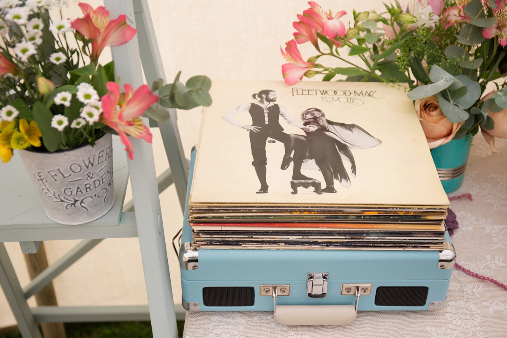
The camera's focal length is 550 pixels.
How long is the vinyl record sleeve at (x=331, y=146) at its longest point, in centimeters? 31.7cm
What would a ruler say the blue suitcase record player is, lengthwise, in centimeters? 35.9cm
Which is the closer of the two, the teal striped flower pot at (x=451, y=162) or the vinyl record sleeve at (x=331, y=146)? the vinyl record sleeve
